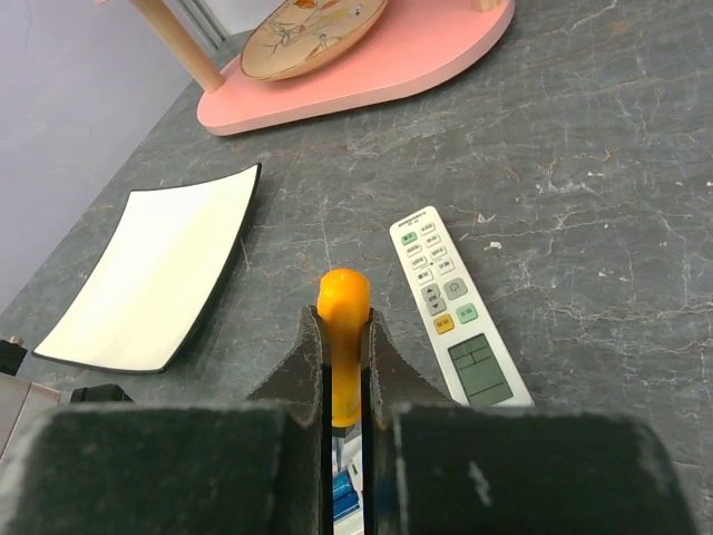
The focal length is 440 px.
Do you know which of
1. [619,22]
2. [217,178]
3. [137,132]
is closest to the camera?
[619,22]

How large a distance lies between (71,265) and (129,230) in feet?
0.426

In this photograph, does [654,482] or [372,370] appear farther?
[372,370]

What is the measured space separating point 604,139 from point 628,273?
0.104m

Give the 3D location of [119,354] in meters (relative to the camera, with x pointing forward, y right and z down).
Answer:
(0.375, -0.204, 0.075)

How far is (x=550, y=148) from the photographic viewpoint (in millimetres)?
301

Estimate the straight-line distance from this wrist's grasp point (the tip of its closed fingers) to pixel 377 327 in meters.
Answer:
0.017

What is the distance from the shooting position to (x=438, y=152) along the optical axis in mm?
351

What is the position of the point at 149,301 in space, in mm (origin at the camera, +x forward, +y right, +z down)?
(407, -192, 31)

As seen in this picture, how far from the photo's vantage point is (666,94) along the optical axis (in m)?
0.281

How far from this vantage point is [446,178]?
33.2 centimetres

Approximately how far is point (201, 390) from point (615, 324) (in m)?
0.280

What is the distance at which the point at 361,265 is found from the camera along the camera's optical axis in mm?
322

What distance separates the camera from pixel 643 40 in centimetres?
31.5

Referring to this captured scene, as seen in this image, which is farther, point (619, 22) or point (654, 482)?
point (619, 22)

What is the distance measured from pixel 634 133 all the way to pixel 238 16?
70.6 cm

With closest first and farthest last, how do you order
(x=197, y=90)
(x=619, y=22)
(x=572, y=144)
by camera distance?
(x=572, y=144)
(x=619, y=22)
(x=197, y=90)

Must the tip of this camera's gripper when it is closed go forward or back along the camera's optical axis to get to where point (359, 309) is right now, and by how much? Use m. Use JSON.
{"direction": "back", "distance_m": 0.023}

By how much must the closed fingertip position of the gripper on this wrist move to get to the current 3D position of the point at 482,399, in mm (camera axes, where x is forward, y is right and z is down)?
(64, 65, 46)

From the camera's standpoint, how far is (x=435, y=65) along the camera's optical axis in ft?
1.212

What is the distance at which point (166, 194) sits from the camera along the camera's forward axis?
0.490 m

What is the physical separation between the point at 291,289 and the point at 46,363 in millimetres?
306

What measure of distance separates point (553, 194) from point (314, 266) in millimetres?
178

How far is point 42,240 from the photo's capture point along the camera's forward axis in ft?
2.134

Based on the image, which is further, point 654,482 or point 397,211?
point 397,211

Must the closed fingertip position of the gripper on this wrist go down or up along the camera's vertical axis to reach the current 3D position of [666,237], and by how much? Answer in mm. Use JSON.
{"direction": "up", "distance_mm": 34}

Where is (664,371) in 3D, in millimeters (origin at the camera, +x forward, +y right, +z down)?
(200, 144, 48)
